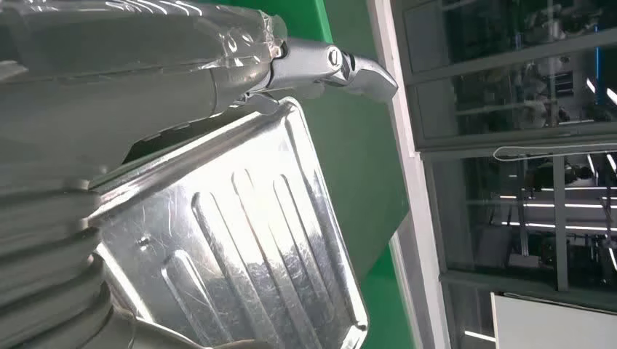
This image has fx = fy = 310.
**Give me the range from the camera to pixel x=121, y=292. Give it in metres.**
0.174 m

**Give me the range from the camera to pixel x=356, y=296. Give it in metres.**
0.387 m

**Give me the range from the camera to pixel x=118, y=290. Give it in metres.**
0.172 m

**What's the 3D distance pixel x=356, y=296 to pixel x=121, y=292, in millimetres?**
282 mm

